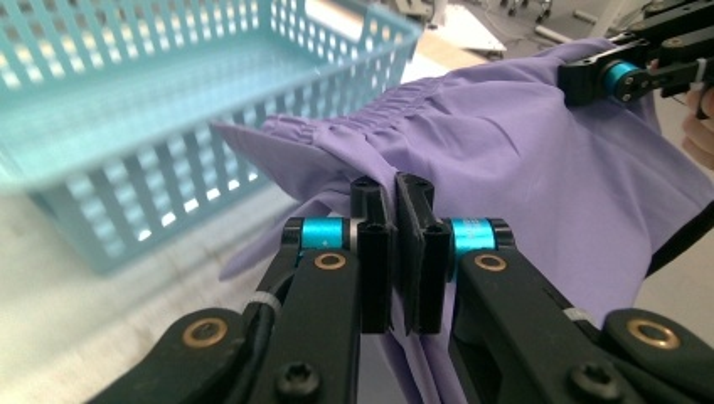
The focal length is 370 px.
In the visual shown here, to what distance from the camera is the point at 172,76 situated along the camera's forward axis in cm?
35.9

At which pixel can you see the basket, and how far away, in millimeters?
[103,202], 171 millimeters

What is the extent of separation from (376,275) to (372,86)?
9.17 inches

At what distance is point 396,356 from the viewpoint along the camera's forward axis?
0.357 feet

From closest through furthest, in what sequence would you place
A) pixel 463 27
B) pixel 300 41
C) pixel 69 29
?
1. pixel 69 29
2. pixel 300 41
3. pixel 463 27

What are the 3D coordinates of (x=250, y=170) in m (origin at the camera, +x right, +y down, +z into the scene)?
(-0.069, -0.020, 0.241)

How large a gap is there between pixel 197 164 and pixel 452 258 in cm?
16.3

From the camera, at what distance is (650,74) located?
0.18 m

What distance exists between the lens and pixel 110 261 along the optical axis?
19.9cm

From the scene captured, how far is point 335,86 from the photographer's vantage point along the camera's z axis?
0.25m

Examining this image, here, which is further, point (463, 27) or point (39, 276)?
point (463, 27)

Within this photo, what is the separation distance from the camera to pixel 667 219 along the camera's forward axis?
192 millimetres

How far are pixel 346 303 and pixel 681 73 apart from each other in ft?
0.74

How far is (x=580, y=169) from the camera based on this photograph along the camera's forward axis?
0.20m

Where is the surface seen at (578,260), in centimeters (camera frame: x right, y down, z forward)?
(10.9, 2.9, 17.7)

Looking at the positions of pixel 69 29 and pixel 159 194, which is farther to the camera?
pixel 69 29

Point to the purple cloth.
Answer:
[524, 160]

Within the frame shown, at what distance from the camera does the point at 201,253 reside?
22.5cm

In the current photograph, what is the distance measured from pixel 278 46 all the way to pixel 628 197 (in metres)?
0.36
